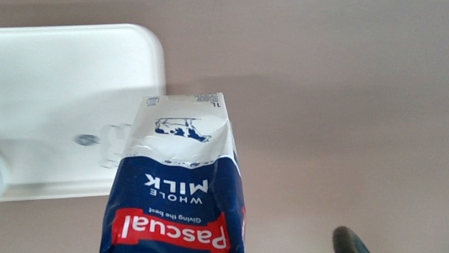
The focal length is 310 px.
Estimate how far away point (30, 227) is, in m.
0.469
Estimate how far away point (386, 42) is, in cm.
37.7
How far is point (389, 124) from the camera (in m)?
0.430
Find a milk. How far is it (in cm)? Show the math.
Pixel: (176, 202)
Edges: (102, 223), (243, 219)
Apparent span = sqrt((243 - 102)**2 + (223 - 219)**2) = 141 px
True span ~ 5.6 cm
Distance = focal length * true span / apparent span = 310 * 5.6 / 141 = 12.3 cm
